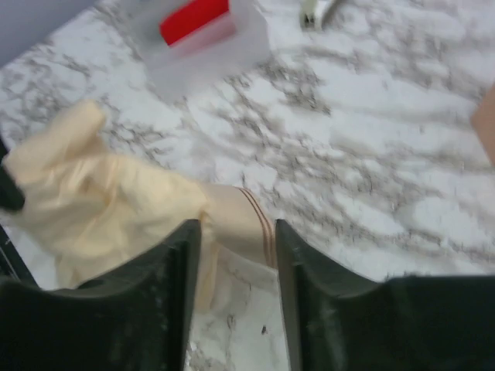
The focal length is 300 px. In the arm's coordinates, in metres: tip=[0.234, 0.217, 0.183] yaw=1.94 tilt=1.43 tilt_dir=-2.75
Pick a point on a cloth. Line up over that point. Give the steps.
Cloth: at (100, 206)
Spot straight below the gripper: (250, 253)
Error right in the image: about -0.113 m
Error up in the image: about 0.045 m
Image right, in the arm's axes = (cos(yaw), sin(yaw)) = (cos(1.94), sin(1.94)) = (-0.361, 0.933)
Image up, in the arm's axes = (-sin(yaw), cos(yaw)) = (-0.933, -0.361)
Move = error right * image right + error up * image up = -0.113 * (-0.361, 0.933) + 0.045 * (-0.933, -0.361) = (-0.001, -0.122) m
New position = tip + move = (0.234, 0.217) + (-0.001, -0.122) = (0.233, 0.095) m
Distance to move = sqrt((-0.001)^2 + (-0.122)^2) = 0.122 m
Lined up before the move (within 0.02 m)? 0.122 >= 0.02, so no
